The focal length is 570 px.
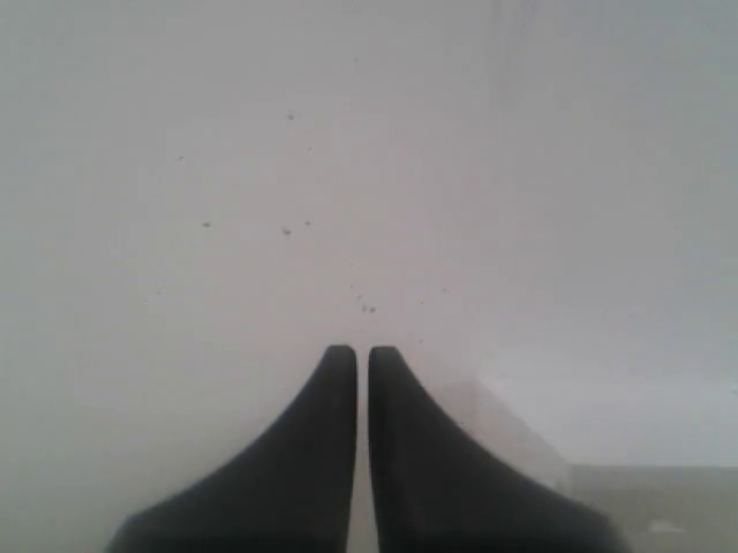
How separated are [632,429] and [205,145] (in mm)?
530

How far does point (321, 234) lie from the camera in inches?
25.78

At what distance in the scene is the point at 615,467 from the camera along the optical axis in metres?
0.484

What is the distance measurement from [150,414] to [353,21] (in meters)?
0.497

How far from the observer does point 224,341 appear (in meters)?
0.655

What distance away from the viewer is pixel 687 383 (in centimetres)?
69.8

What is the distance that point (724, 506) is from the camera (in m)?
0.499

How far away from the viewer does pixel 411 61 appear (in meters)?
0.641

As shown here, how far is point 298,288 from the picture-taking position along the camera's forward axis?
65.8cm

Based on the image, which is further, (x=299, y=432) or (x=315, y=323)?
(x=315, y=323)

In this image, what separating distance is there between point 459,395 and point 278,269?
10.41 inches

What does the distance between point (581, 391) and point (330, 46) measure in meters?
0.486

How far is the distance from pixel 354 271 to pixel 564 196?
0.265m

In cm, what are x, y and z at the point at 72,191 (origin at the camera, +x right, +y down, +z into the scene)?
(-32.0, -6.4, 62.1)

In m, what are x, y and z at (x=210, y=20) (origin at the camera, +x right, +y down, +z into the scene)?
(-0.167, -0.247, 0.612)

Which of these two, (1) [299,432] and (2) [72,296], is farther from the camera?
(2) [72,296]

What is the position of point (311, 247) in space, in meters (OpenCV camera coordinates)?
(-0.064, -0.004, 0.655)

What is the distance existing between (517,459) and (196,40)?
539mm

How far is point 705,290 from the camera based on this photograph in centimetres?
71.3

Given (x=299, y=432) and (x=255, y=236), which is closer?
(x=299, y=432)

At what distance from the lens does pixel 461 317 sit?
0.678 meters
